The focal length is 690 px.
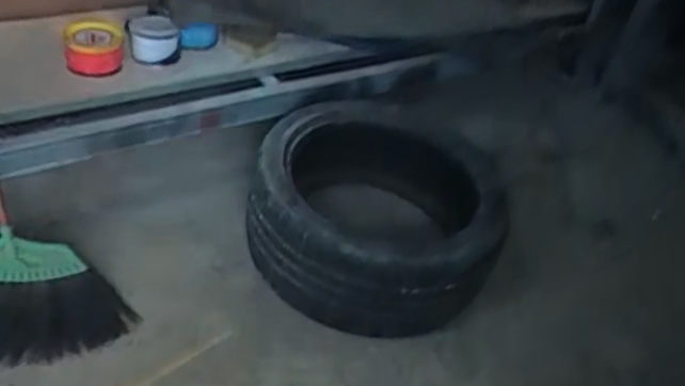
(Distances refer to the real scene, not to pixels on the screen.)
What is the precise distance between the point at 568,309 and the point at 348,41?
81.5 cm

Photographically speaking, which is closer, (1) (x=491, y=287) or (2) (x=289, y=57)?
(2) (x=289, y=57)

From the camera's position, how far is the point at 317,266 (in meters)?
1.423

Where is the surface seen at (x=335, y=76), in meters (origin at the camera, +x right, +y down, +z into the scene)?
(-0.017, -0.286, 1.690)

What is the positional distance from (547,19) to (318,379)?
1091 millimetres

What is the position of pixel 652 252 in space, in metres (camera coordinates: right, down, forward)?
(0.763, 0.146, 1.696)

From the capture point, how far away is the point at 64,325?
1405 mm

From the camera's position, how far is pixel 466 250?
140.2 cm

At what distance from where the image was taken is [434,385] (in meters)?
1.441

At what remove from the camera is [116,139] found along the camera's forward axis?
143.0 cm

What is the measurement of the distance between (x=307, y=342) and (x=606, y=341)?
2.133 feet

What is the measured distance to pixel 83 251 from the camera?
5.114 feet

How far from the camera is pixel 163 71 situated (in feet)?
4.996

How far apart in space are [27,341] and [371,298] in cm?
70.3

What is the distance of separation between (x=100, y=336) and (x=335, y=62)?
0.820 m

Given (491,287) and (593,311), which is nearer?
(593,311)

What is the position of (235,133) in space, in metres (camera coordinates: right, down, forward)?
(-0.261, -0.144, 1.675)

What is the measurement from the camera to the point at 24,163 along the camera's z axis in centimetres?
144.0

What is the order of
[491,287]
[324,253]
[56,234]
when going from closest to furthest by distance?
1. [324,253]
2. [56,234]
3. [491,287]

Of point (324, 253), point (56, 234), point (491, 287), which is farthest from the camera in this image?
point (491, 287)

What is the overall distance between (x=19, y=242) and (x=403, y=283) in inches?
31.14

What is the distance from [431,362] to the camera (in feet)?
4.835
